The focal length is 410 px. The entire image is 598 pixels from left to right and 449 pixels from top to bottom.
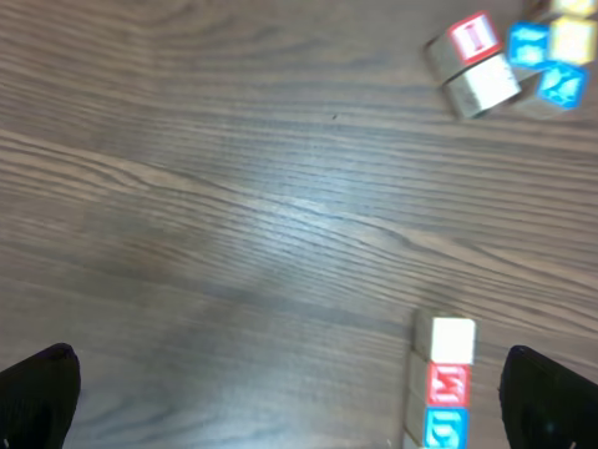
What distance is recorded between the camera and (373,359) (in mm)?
305

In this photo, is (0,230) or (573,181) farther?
(573,181)

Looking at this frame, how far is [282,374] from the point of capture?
29.4cm

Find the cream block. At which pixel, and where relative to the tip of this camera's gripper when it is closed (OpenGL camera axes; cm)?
(454,339), offset (11.1, -4.6, -18.7)

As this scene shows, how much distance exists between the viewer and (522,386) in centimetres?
8.2

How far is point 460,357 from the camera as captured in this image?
0.928ft

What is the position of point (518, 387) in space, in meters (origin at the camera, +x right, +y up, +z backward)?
(0.045, -0.033, -0.084)

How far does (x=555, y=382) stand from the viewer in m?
0.08

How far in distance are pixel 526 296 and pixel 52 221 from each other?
1.173ft

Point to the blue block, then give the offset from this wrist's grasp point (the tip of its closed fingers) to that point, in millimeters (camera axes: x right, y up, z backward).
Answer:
(445, 428), offset (105, -107, -185)

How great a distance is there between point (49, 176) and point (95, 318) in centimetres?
10.3

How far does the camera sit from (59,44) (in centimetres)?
27.1

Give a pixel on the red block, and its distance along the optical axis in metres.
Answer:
[451,383], 0.282 metres

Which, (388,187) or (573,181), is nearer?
(388,187)

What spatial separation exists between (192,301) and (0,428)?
0.731ft

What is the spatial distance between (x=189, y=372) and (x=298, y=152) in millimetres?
175

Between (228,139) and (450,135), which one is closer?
(228,139)

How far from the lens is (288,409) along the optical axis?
0.29m

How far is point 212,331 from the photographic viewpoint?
286 millimetres

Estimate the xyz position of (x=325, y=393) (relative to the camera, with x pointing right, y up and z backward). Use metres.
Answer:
(0.020, -0.125, -0.299)
